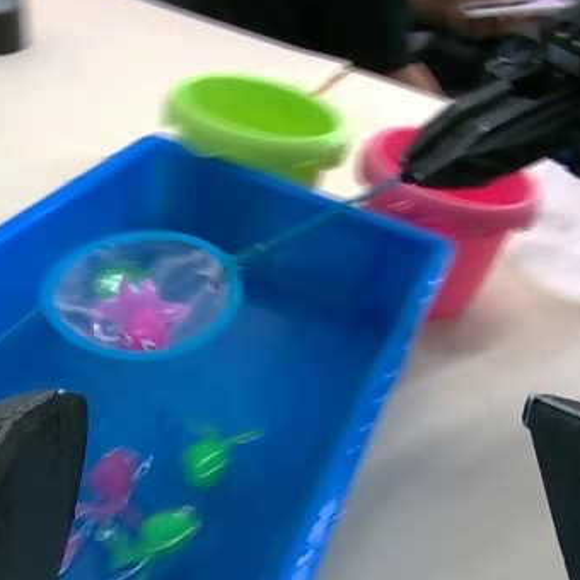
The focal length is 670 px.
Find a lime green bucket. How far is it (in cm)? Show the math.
Position in the image: (270, 139)
Opposite edges: (169, 97), (346, 150)
Size in the image = sqrt((346 - 169)^2 + (150 - 97)^2) = 185 px
Actual size: about 10.6 cm
Depth = focal length * actual size / size in the image = 670 * 10.6 / 185 = 38.4 cm
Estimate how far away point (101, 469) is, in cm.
25.9
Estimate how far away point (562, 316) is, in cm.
46.3
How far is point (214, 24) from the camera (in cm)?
82.5
